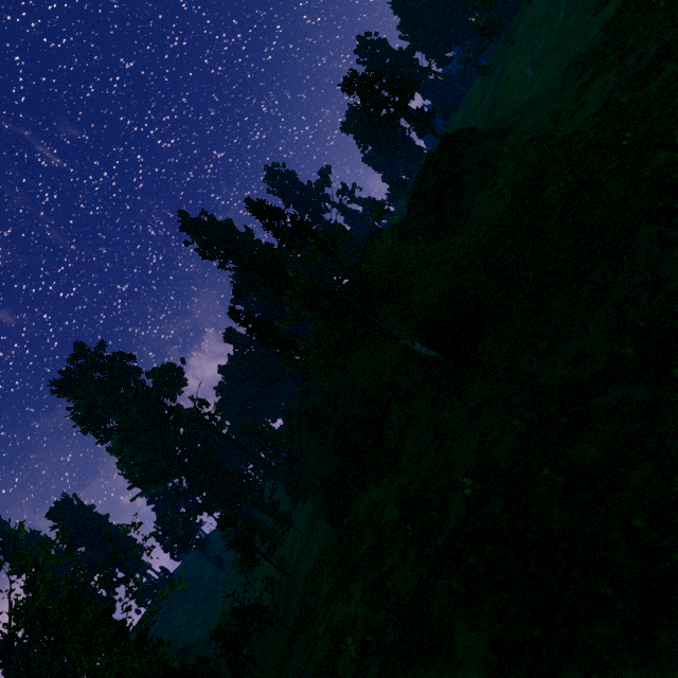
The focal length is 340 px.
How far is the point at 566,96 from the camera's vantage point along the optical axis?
2366 centimetres

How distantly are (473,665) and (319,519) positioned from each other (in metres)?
40.0

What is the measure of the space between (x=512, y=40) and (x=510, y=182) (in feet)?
177

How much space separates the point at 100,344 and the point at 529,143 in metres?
88.7

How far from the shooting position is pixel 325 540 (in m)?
33.3

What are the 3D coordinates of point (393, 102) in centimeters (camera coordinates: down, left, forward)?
(-3841, -885, 5500)

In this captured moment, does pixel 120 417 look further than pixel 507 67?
Yes

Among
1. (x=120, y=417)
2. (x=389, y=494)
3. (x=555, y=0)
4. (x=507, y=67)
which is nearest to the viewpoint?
(x=389, y=494)

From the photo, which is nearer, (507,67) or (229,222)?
(507,67)

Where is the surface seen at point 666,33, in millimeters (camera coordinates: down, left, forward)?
(-14693, -15762, 16297)

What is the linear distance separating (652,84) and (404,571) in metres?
22.1

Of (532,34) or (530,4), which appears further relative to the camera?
(530,4)

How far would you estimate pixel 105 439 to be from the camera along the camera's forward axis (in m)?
79.3

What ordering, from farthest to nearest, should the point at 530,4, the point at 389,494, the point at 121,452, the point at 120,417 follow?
the point at 121,452, the point at 120,417, the point at 530,4, the point at 389,494

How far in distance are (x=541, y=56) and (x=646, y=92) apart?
37263 millimetres

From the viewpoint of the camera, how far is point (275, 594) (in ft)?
180

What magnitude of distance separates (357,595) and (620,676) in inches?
549

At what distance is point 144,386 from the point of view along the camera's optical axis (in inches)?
2933

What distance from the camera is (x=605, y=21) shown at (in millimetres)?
25906

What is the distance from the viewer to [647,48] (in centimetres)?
1708

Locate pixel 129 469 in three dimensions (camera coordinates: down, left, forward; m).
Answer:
(29.14, 46.60, 75.50)

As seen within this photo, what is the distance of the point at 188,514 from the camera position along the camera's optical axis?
74562 mm

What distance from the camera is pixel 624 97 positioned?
16.0 m
